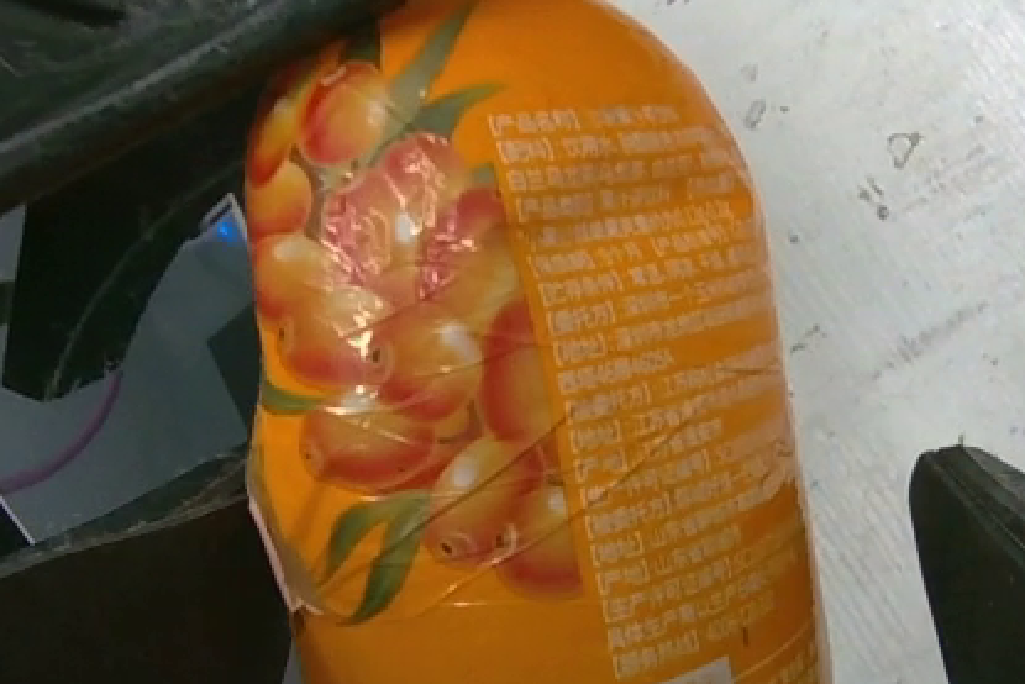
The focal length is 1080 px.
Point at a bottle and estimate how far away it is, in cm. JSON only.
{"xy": [529, 480], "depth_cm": 9.9}
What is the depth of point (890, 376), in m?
0.390
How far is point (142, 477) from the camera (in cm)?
49.9
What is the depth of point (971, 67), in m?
0.386
